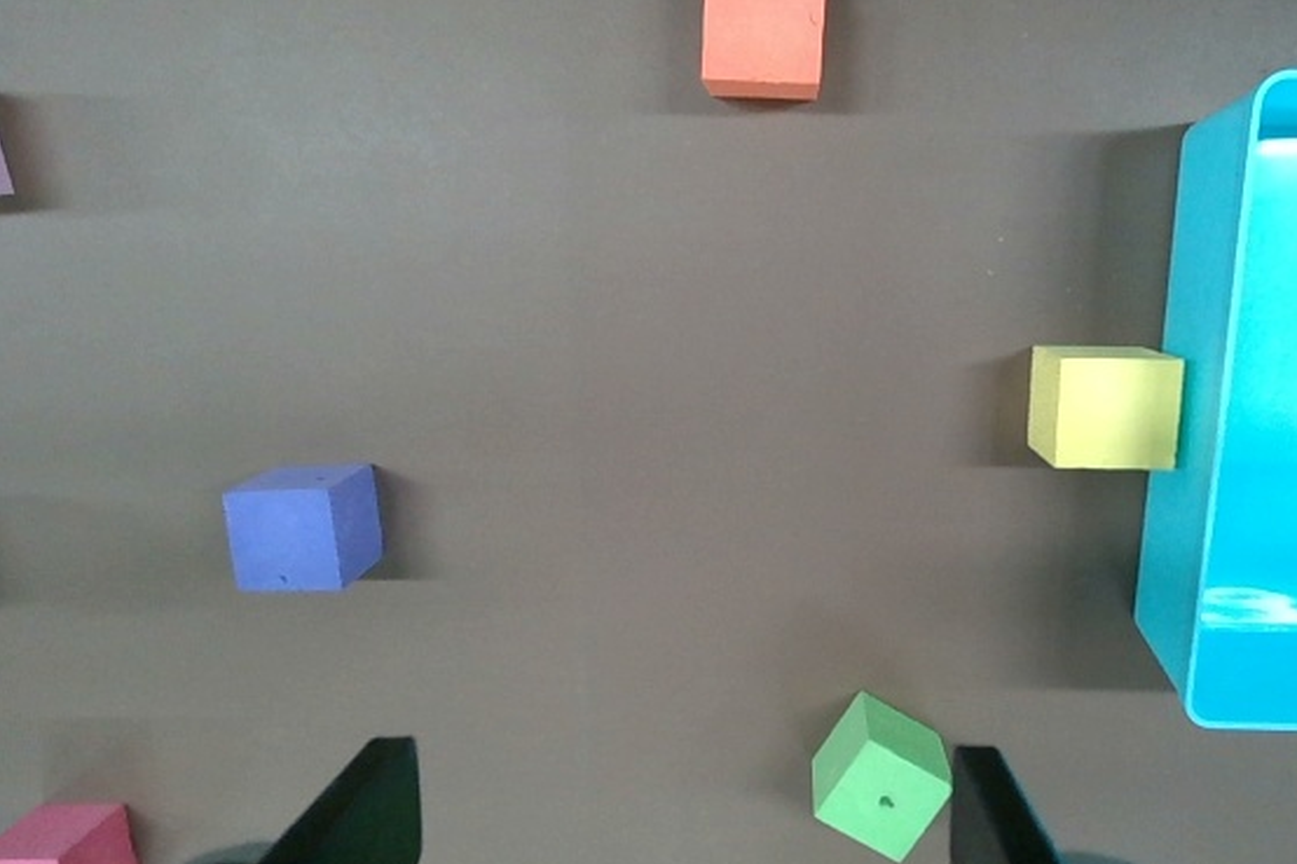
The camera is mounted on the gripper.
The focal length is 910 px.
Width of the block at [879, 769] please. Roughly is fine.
Just about 8 centimeters.
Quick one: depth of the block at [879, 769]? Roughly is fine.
Roughly 52 centimeters from the viewpoint.
